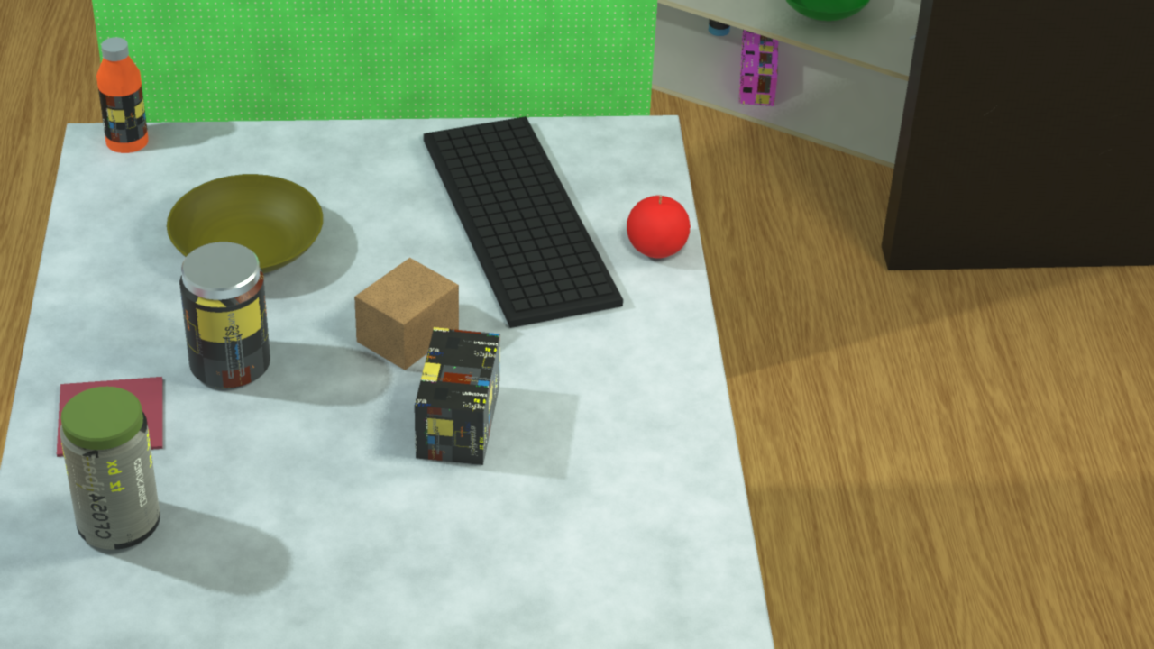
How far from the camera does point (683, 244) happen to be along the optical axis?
7.762 feet

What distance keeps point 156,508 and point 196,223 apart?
458 mm

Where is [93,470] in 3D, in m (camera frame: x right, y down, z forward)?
(-0.447, 0.135, 1.945)

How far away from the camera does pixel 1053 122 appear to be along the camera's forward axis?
11.402ft

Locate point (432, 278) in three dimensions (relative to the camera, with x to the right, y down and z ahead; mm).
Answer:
(-154, -49, 2242)

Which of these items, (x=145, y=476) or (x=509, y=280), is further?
(x=509, y=280)

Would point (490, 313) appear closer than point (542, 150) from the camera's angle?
Yes

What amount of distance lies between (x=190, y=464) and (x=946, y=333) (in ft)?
5.77

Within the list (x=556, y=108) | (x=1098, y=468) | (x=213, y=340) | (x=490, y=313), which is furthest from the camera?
(x=1098, y=468)

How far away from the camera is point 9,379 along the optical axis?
3.39 m

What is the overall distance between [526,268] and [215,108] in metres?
0.80

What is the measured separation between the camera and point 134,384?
7.194 ft

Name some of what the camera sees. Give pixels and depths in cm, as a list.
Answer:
- keyboard (521, 223): 239.7 cm
- box (406, 312): 220.0 cm

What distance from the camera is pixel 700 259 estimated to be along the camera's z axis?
93.92 inches

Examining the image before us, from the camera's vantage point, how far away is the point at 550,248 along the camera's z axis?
7.758 feet

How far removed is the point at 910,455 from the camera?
3.32m

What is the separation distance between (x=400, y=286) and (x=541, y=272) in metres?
0.18

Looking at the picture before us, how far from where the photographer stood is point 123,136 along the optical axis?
248.5 centimetres
